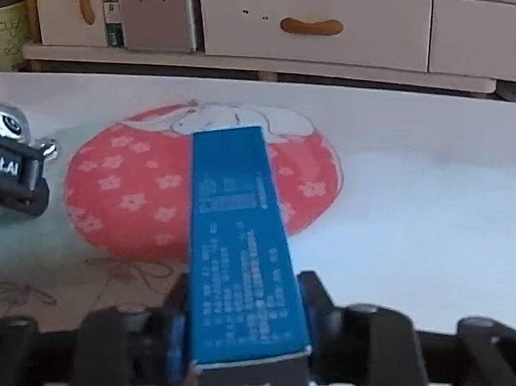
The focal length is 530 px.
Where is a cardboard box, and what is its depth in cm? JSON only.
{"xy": [248, 328], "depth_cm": 9.7}
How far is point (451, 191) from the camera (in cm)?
23.0
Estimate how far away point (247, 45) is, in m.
1.24
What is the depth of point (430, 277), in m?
0.19
